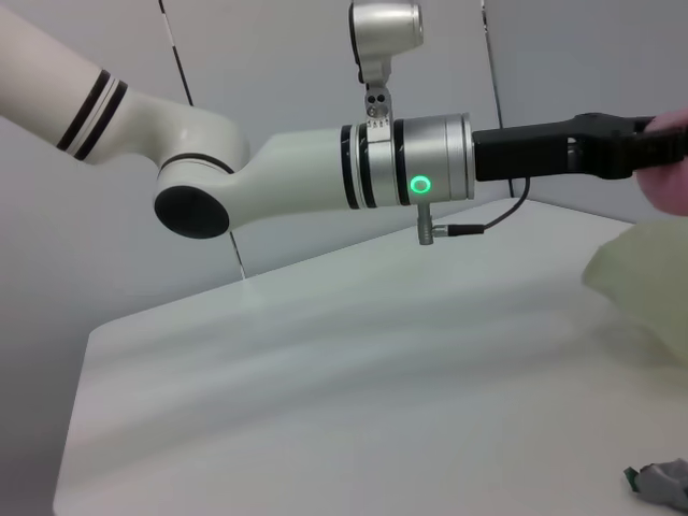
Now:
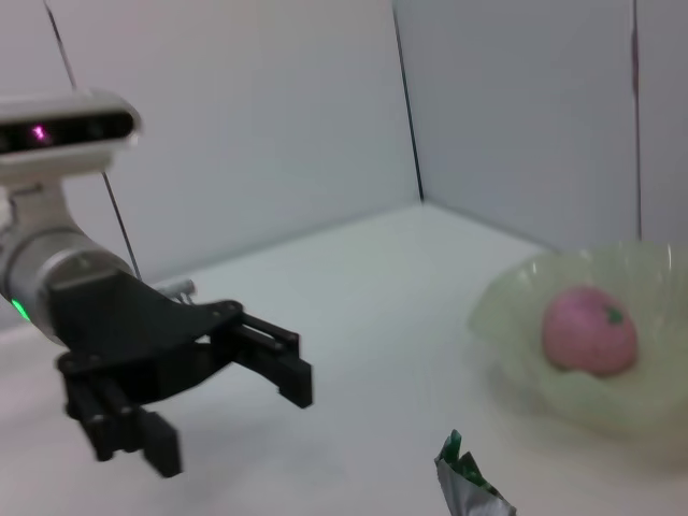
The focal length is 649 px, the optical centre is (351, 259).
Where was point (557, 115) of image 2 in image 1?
[659, 88]
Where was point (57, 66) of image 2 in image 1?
[172, 69]
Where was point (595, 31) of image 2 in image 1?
out of view
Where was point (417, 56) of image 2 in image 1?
[507, 48]
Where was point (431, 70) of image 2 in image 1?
[522, 60]
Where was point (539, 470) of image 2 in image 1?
[664, 414]
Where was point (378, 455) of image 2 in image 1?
[496, 406]
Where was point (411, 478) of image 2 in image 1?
[532, 424]
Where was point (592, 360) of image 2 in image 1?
out of view
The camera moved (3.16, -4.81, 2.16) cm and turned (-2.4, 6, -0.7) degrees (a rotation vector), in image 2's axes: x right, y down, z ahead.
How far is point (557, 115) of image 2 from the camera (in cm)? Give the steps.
Match in image 1: (659, 88)
Lens distortion: small
With the camera's turn undone = (659, 88) rotated by (2.4, -6, 0.7) degrees = (585, 70)
Parallax in y = 70 − 115 = -45 px
Pixels from centre = 70 − 259 = -189 px
Depth = (focal length × move down − pixels from centre × move ahead) ÷ parallax = (649 × (-4.81) − (-189) × 2.16) ÷ (-45) = (-3121.69 − (-408.24)) ÷ (-45) = -2713.45 ÷ (-45) = 60.3 cm
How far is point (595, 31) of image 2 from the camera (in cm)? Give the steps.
Match in image 1: out of view, so can't triangulate
Estimated depth ≈ 52.9 cm
